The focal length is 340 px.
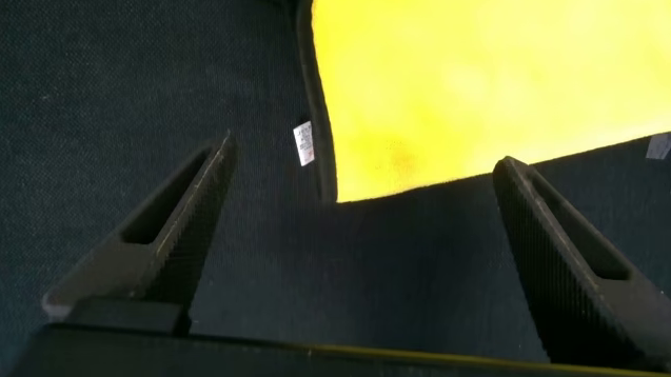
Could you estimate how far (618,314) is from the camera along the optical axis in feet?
0.226

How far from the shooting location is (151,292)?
0.225ft

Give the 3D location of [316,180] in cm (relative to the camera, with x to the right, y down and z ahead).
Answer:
(-1.2, -0.5, 21.3)

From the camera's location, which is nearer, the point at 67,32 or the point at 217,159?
the point at 217,159

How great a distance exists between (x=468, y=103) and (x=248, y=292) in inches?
7.18

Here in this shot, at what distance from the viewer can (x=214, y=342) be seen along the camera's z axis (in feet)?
0.167

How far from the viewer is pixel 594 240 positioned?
0.282 ft

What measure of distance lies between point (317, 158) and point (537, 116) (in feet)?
0.470

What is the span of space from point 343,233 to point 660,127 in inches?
8.80

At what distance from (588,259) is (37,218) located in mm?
254

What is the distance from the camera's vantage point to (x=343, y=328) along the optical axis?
0.235 metres

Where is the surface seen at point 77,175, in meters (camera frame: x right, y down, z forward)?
(-0.146, -0.007, 0.188)

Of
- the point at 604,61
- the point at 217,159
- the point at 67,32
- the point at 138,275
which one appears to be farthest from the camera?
the point at 604,61

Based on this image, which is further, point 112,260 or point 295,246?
point 295,246

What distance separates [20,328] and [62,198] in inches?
3.29

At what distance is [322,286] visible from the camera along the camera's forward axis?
227mm

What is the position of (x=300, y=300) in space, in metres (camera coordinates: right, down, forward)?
(-0.023, 0.075, 0.226)

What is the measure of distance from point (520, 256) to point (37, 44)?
24.3cm

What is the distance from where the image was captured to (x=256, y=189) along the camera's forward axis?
8.15 inches

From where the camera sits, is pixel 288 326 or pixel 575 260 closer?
pixel 575 260

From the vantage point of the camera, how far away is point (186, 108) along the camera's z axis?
0.629ft

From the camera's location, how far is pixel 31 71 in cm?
17.5

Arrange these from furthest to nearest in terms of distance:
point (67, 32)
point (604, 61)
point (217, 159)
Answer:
point (604, 61), point (67, 32), point (217, 159)
